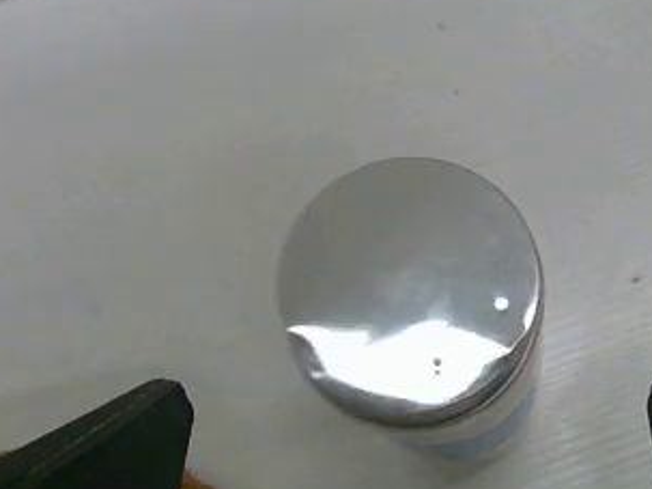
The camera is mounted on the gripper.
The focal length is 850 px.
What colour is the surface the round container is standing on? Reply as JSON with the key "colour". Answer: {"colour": "light grey"}
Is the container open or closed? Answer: The container is closed, with its lid on.
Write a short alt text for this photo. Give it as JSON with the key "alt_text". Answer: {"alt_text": "Close view from above of a container with a shiny round silver lid on a pale surface, with a dark gripper finger at the lower left"}
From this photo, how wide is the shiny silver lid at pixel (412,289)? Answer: ~5.8 cm.
